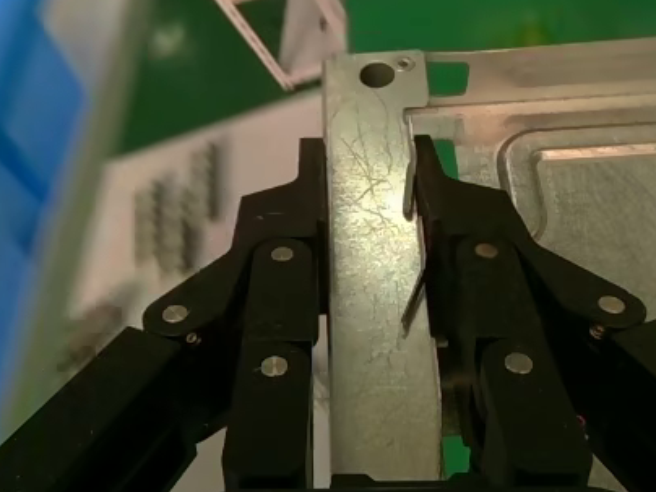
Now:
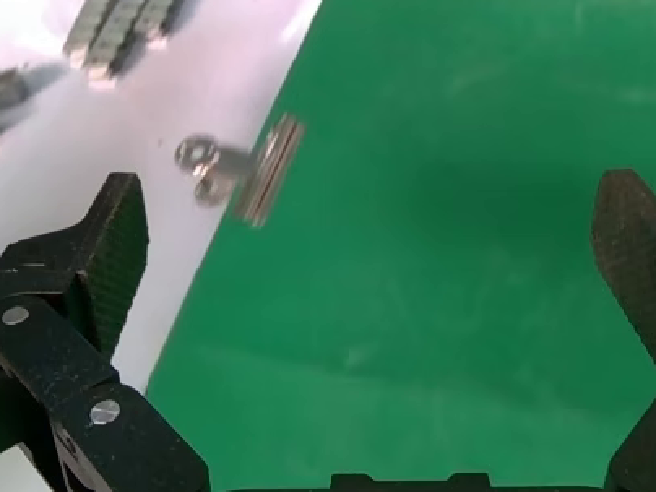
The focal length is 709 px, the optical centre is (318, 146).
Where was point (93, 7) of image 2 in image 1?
[143, 215]
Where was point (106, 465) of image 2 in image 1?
on the gripper
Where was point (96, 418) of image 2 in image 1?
on the gripper
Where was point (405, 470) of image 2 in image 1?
out of view
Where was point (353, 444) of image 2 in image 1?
out of view
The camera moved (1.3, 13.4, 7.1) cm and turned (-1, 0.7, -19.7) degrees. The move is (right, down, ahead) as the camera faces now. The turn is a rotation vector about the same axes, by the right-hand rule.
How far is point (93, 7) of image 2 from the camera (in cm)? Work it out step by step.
Same point in image 1: (143, 215)
Lens distortion: small
Corrected for the turn = (143, 215) rotated by (1, -0.7, 19.7) degrees = (123, 138)
Shift in y = 138 - 7 = 131 px
Pixels from centre = 138 - 146 = -8 px
Depth = (focal length · move down - pixels from centre · move ahead) / shift = (709 · 13.4 - (-8) · 7.1) / 131 = (9500.6 - (-56.8)) / 131 = 9557.4 / 131 = 73.0 cm
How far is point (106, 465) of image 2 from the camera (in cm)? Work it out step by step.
Same point in image 1: it moves with the camera, so can't triangulate
Estimated depth ≈ 7.9 cm
